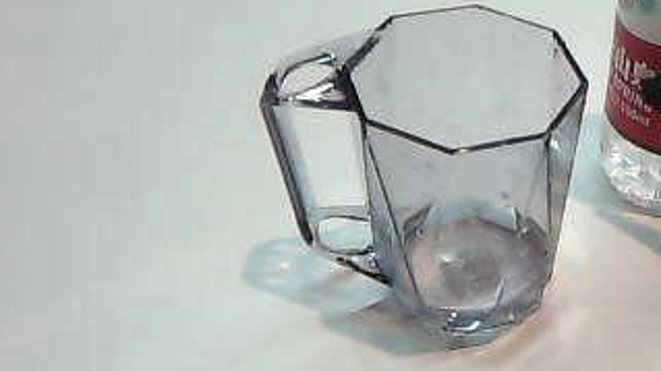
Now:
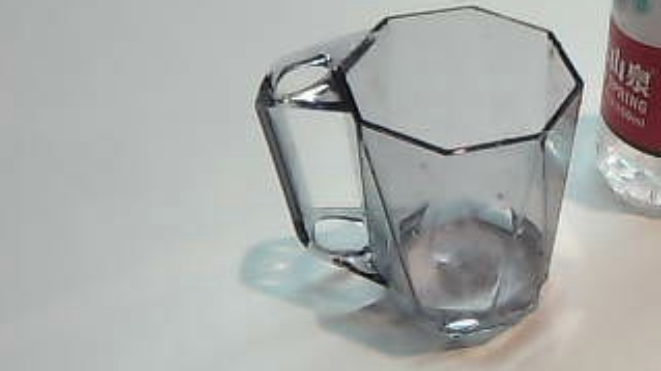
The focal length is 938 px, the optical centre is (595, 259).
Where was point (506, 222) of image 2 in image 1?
[510, 222]
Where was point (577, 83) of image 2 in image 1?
[582, 83]
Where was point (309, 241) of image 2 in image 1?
[313, 240]
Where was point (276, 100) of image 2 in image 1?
[281, 99]
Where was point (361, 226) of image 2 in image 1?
[365, 225]
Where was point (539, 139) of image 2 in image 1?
[544, 139]
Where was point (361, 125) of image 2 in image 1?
[365, 124]
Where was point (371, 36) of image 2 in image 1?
[376, 35]
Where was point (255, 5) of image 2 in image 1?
[257, 3]
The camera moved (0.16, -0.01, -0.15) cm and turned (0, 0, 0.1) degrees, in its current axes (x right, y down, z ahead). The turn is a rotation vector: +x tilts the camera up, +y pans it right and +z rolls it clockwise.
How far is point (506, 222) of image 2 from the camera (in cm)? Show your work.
Match in image 1: (510, 222)
Lens distortion: small
Corrected for the turn = (510, 222) rotated by (0, 0, -0.1) degrees = (510, 222)
Disparity in x = 510 - 506 = 4 px, too small to triangulate
Estimated depth: about 32.4 cm
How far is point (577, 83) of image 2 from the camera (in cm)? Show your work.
Match in image 1: (582, 83)
Lens distortion: small
Corrected for the turn = (582, 83) rotated by (0, 0, -0.1) degrees = (582, 83)
Disparity in x = 582 - 577 = 5 px, too small to triangulate
Estimated depth: about 31.7 cm
